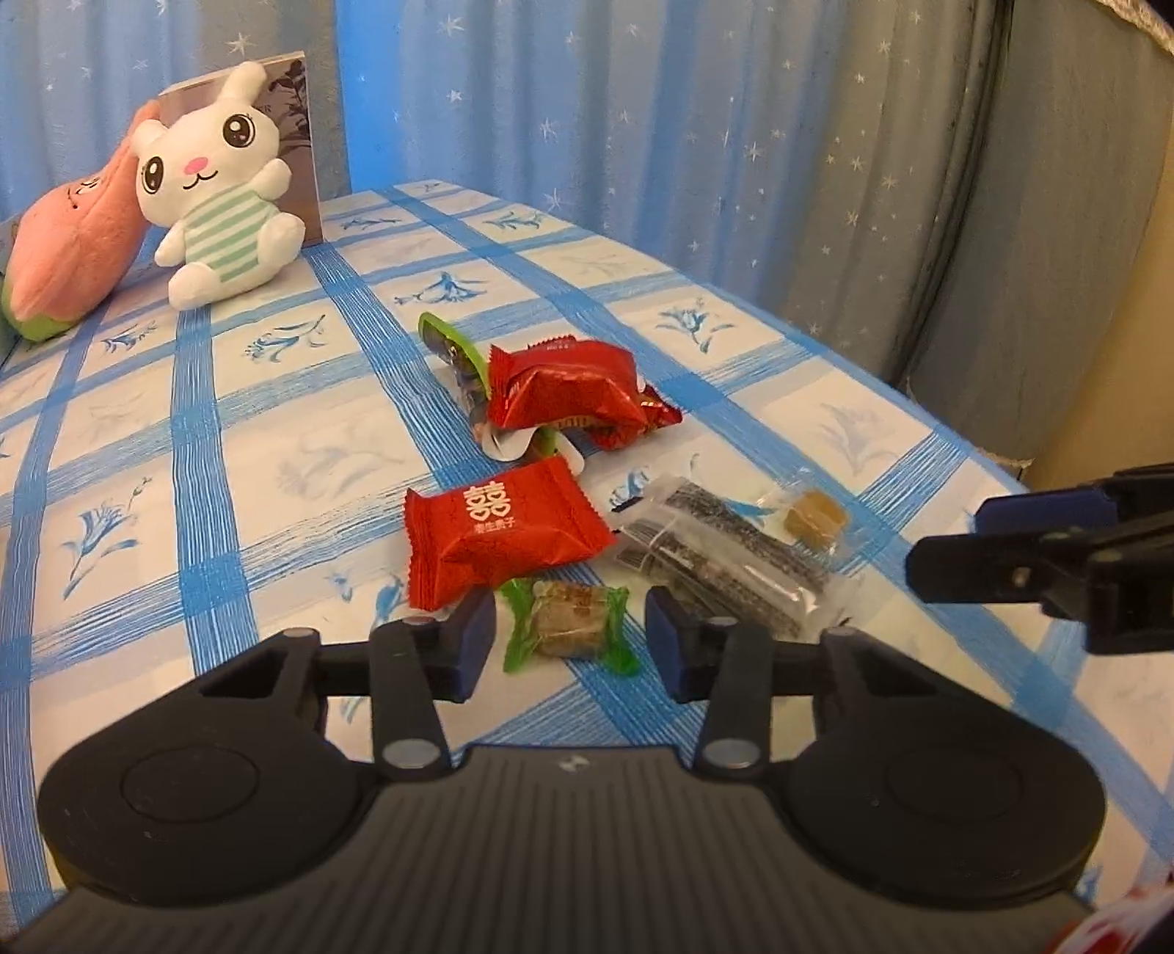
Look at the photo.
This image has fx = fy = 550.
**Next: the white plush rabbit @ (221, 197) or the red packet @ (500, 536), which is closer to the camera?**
The closer one is the red packet.

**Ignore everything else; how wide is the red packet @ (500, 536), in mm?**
About 33 millimetres across.

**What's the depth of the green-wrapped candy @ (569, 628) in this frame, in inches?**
6.3 inches or so.

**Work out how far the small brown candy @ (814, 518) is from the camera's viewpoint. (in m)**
0.201 metres.

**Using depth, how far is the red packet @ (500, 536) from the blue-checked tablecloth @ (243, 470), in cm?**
They're about 13.7 centimetres apart.

